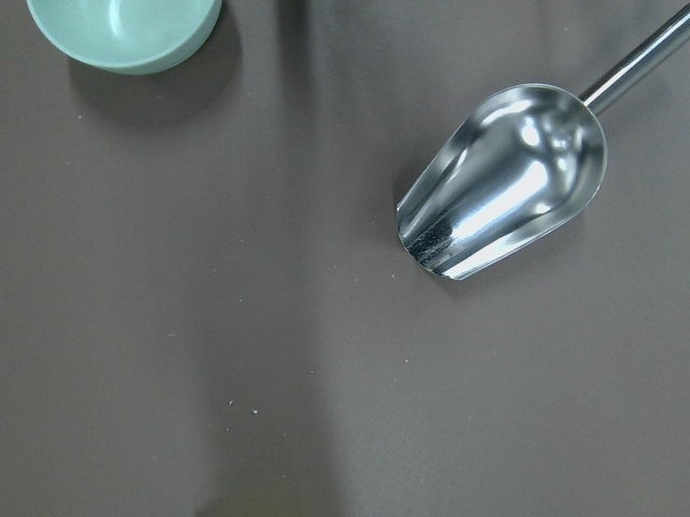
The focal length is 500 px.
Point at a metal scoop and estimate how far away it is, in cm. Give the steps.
Position in the image: (500, 178)
Opposite edges: (523, 84), (589, 202)
Size in the image = √((589 - 523)² + (202 - 84)²) = 135 px
True size ≈ 8.9 cm
Distance = focal length · true size / size in the image = 500 · 8.9 / 135 = 33.0 cm
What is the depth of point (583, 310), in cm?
36.1
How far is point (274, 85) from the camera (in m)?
0.378
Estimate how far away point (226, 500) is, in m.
0.367
